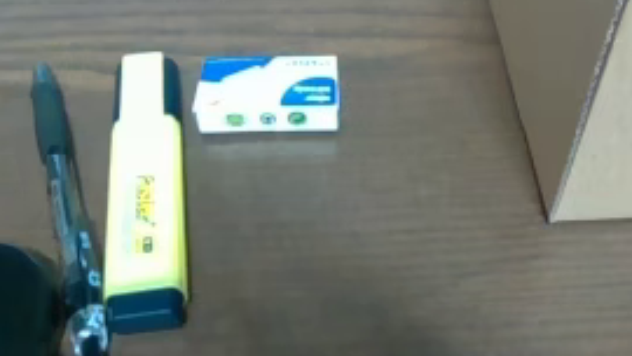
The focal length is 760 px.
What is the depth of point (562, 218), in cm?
25.5
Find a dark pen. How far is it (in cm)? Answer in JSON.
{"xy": [50, 120], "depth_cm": 28.2}
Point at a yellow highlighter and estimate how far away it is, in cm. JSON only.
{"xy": [143, 204], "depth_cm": 24.9}
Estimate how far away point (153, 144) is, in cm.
26.5
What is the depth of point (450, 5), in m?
0.331
